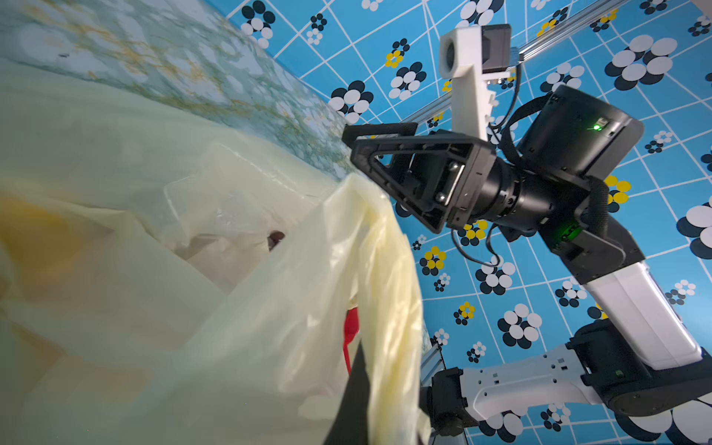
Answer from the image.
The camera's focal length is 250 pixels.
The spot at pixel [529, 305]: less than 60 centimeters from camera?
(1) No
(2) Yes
(1) No
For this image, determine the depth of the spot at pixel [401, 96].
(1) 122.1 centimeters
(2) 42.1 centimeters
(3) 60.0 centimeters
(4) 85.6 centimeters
(4) 85.6 centimeters
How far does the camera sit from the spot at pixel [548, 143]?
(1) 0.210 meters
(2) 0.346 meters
(1) 0.210 meters
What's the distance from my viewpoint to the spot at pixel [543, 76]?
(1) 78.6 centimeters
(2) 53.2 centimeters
(1) 78.6 centimeters
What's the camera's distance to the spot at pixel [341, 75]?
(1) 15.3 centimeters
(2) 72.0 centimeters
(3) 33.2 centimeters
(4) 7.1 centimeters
(2) 72.0 centimeters
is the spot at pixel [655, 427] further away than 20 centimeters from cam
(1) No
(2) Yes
(2) Yes
